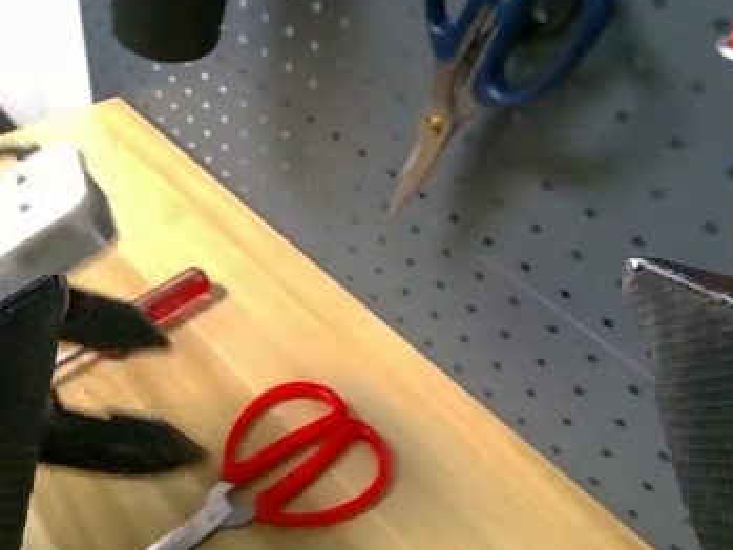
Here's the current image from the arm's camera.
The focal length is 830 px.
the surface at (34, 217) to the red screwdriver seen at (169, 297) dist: 25 centimetres
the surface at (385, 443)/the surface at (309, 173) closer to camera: The surface at (385, 443)
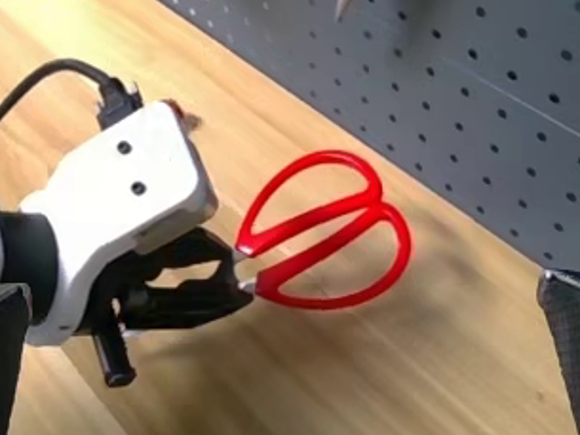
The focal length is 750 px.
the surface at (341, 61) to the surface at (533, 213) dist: 15 centimetres
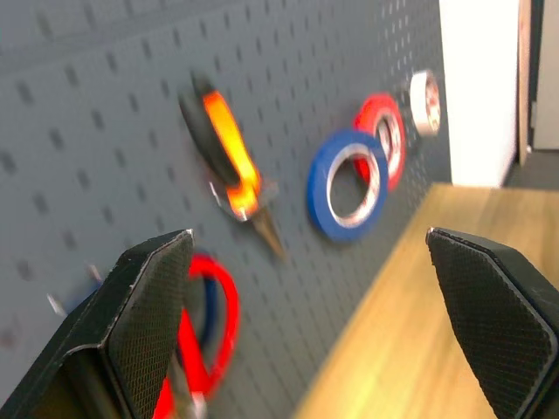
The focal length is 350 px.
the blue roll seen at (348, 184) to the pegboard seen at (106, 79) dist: 26 centimetres
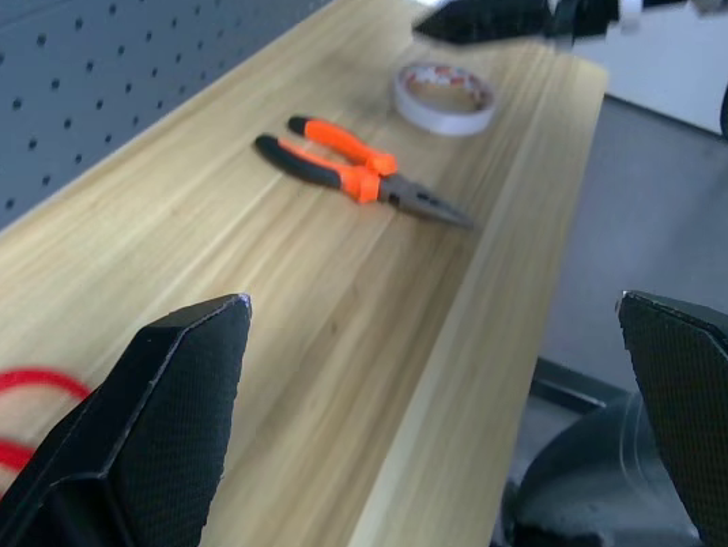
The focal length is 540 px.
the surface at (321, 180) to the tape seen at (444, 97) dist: 17 centimetres
